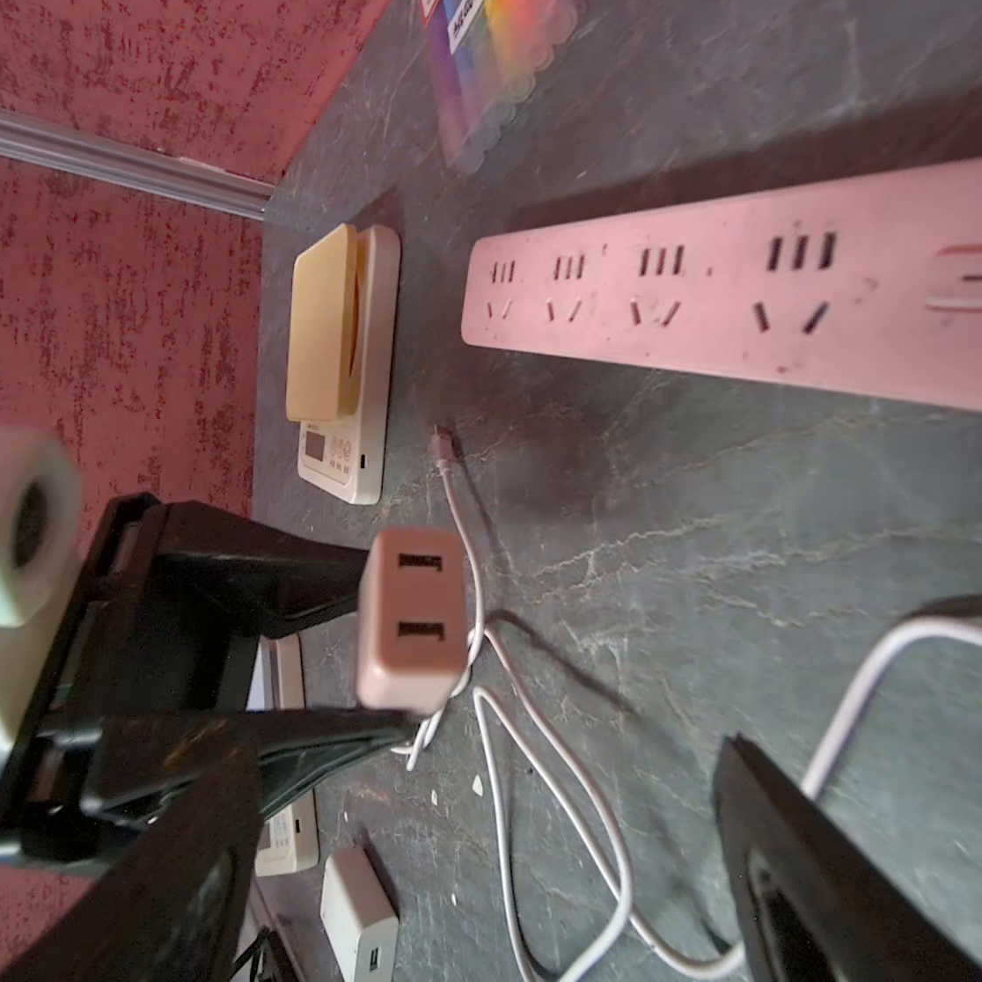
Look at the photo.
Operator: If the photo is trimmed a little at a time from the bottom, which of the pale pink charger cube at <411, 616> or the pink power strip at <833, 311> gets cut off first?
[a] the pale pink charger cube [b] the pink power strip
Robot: a
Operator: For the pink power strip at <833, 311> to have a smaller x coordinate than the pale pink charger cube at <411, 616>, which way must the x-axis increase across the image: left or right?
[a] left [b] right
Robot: a
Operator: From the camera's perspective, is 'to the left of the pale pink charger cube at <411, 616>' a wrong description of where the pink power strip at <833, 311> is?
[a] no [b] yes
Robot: b
